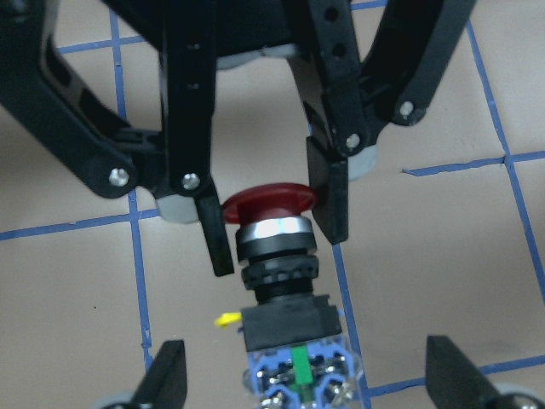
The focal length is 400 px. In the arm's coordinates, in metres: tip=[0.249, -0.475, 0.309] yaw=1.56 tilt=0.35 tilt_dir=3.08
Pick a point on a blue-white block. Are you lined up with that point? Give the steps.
Blue-white block: pixel (300, 372)
Where the gripper would land: (303, 347)
Error right in the image: about -0.004 m
Error up in the image: about -0.004 m
Image right, in the arm's axes = (cos(yaw), sin(yaw)) = (cos(1.56), sin(1.56)) = (0.011, 1.000)
Image up, in the arm's axes = (-sin(yaw), cos(yaw)) = (-1.000, 0.011)
Move = error right * image right + error up * image up = -0.004 * (0.011, 1.000) + (-0.004) * (-1.000, 0.011) = (0.004, -0.004) m
New position = tip + move = (0.249, -0.475) + (0.004, -0.004) = (0.253, -0.479) m
Length of the move = sqrt(0.004^2 + (-0.004)^2) = 0.006 m
Lined up (within 0.02 m)? 0.006 < 0.02, so yes
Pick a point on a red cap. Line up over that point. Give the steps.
Red cap: pixel (268, 200)
Where the gripper would land: (303, 347)
Error right in the image: about -0.014 m
Error up in the image: about 0.053 m
Image right, in the arm's axes = (cos(yaw), sin(yaw)) = (cos(1.56), sin(1.56)) = (0.011, 1.000)
Image up, in the arm's axes = (-sin(yaw), cos(yaw)) = (-1.000, 0.011)
Move = error right * image right + error up * image up = -0.014 * (0.011, 1.000) + 0.053 * (-1.000, 0.011) = (-0.053, -0.013) m
New position = tip + move = (0.249, -0.475) + (-0.053, -0.013) = (0.196, -0.488) m
Length of the move = sqrt((-0.053)^2 + (-0.013)^2) = 0.055 m
Lined up before moving (within 0.02 m)? 0.055 >= 0.02, so no
